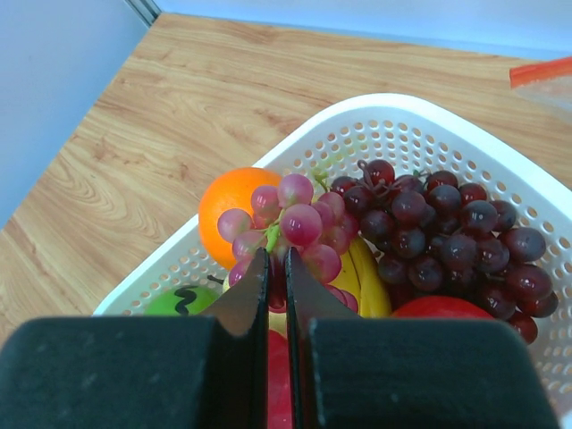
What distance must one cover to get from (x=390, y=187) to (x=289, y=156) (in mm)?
93

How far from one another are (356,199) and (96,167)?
447 mm

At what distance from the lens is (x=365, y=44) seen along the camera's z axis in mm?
400

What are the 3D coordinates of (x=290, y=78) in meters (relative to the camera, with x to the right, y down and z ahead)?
(0.010, -0.167, 0.429)

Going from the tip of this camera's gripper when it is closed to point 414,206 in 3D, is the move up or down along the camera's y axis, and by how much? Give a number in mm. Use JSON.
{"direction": "up", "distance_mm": 24}

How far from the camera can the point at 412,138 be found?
266 millimetres

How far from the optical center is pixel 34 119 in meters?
0.587

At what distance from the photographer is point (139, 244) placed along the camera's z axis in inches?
16.59

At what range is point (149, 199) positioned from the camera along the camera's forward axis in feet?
1.463

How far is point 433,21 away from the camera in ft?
1.153

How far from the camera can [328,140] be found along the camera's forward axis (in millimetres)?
286

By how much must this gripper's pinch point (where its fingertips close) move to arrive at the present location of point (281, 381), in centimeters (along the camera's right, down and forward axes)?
(0.1, 6.0, 1.5)

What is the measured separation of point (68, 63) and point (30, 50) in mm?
55

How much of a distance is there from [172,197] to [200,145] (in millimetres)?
78

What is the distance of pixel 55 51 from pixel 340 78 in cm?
49.8

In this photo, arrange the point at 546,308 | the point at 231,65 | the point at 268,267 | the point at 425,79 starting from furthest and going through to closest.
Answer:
the point at 231,65 → the point at 425,79 → the point at 546,308 → the point at 268,267

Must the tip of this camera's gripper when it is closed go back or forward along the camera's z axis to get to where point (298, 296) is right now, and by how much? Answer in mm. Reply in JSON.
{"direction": "back", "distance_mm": 57}

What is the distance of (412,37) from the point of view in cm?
38.2

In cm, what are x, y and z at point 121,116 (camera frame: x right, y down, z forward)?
(-25.6, -15.3, 54.8)

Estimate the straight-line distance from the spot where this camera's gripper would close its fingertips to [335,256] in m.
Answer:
0.024

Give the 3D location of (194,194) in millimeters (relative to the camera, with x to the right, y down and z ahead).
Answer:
(-105, -22, 418)

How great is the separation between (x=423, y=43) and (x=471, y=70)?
0.065 meters

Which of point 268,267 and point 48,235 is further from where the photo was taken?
point 48,235

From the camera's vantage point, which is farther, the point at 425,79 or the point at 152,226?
the point at 152,226

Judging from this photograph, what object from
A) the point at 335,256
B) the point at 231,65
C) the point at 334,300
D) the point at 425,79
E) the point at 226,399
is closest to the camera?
the point at 226,399

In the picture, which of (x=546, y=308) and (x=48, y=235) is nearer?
(x=546, y=308)

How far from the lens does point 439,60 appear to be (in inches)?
13.89
